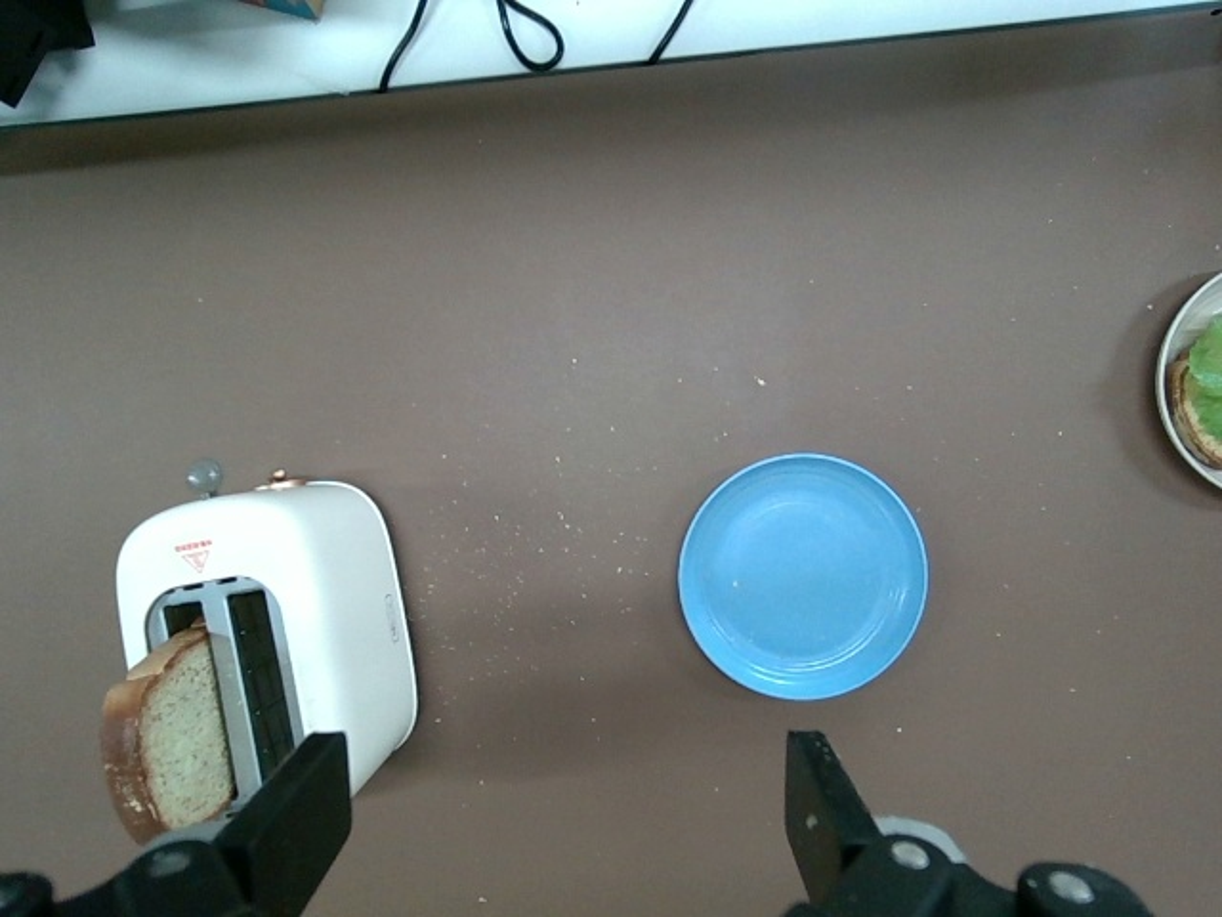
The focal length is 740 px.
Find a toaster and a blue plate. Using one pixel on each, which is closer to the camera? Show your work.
Toaster: at (287, 572), depth ≈ 45.9 cm
Blue plate: at (804, 568), depth ≈ 60.5 cm
Compare the depths: 45.9 < 60.5
Closer: toaster
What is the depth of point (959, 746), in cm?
61.2
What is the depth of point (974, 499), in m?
0.609
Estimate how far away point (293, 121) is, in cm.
61.5
